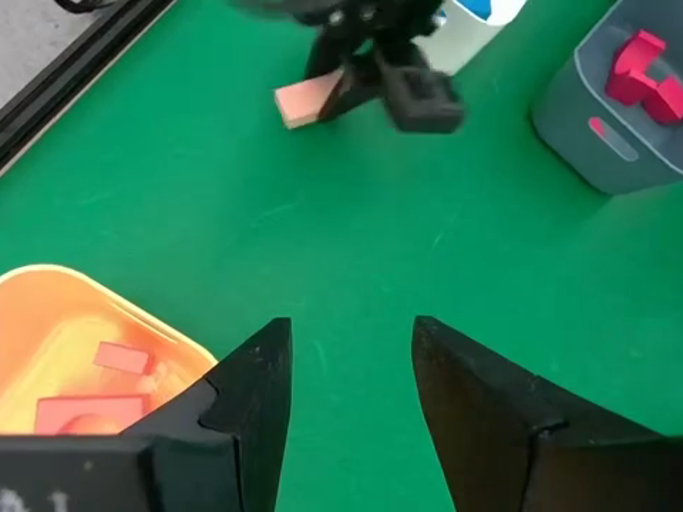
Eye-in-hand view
Could you check which is nearer to the camera, the spot at <679, 81> or the orange tray at <19, 354>?
the orange tray at <19, 354>
How far off is the spot at <413, 251> from the orange tray at <19, 354>?
about 0.288 m
If I'm looking through this camera, how far away is the spot at <57, 218>?
about 0.311 m
